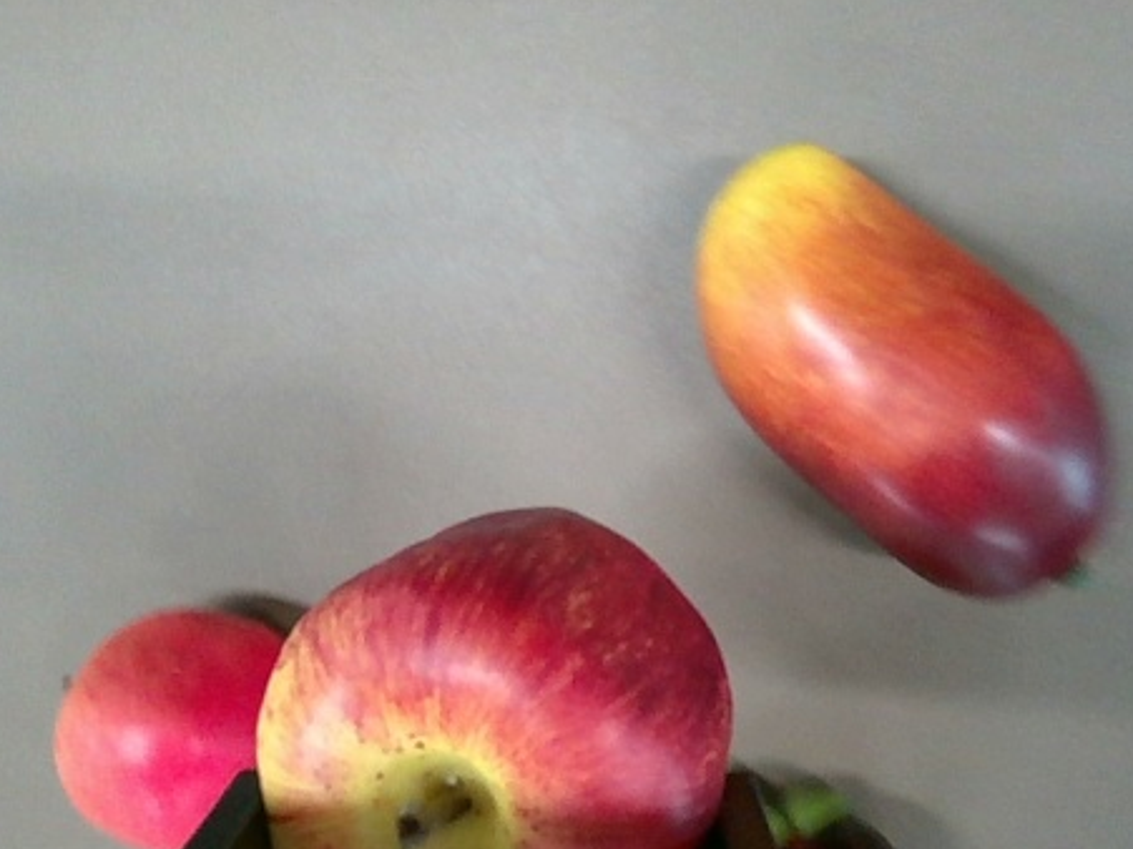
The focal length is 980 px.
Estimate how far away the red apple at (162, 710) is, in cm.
29.8
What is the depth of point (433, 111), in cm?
28.2
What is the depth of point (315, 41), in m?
0.287
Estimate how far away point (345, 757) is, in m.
0.133
